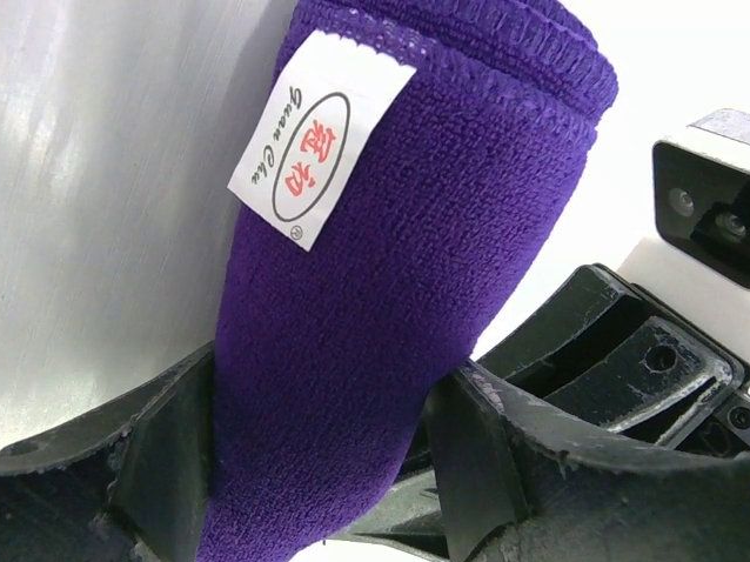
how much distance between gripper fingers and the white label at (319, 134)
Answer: 7.2 cm
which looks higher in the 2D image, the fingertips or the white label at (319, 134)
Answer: the white label at (319, 134)
